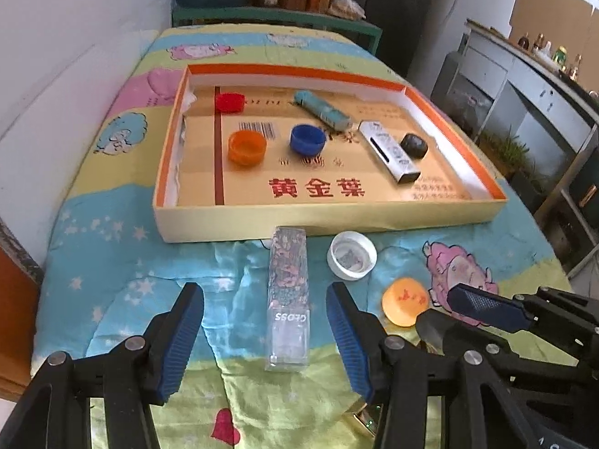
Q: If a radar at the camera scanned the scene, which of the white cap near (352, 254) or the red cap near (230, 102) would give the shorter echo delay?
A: the white cap
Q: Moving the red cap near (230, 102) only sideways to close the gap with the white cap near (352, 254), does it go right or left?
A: right
